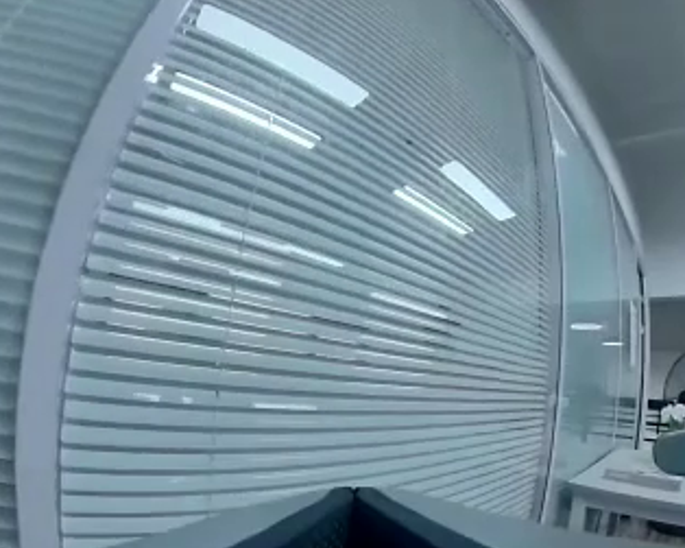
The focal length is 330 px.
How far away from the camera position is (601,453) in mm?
958

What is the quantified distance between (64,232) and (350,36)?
17.99 inches

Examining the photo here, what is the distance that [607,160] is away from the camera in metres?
1.585

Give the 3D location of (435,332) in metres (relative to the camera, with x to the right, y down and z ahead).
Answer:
(0.136, 0.084, 0.463)

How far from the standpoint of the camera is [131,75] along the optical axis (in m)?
0.271

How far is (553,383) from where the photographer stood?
70.2 centimetres

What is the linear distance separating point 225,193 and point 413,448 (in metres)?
0.393

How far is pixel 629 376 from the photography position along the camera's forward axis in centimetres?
138.5

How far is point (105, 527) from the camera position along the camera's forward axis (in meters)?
0.194

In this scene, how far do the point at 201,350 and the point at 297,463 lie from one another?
0.514ft

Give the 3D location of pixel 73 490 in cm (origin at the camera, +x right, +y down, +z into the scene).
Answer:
(-22.2, 16.4, 18.8)

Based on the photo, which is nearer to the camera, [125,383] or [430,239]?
[125,383]

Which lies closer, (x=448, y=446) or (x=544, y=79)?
(x=448, y=446)

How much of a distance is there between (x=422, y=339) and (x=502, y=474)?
0.377m

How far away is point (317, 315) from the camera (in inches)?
13.96

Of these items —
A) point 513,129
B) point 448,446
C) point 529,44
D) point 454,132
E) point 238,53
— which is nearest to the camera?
point 238,53

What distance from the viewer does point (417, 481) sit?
0.404m

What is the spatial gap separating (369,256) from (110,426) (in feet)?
1.076

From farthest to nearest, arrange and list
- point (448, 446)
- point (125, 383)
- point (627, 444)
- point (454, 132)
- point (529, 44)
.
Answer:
point (627, 444) > point (529, 44) > point (454, 132) > point (448, 446) > point (125, 383)

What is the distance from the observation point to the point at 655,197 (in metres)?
2.077

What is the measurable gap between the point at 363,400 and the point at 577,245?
0.928 m

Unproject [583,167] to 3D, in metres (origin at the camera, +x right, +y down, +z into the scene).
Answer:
(0.950, -0.460, 1.133)

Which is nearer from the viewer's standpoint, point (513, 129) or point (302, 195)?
point (302, 195)
